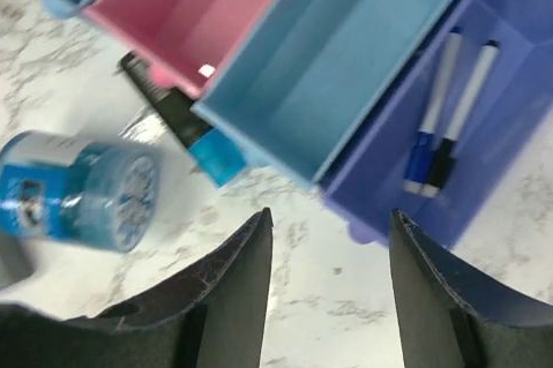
Input: Is the round blue roll in the direction the gripper goes when it moves right in the camera image?
Output: no
Input: Which vertical line of a 3x3 composition grid lies farther from the purple-blue bin located at (535, 81): left or right?
Output: left
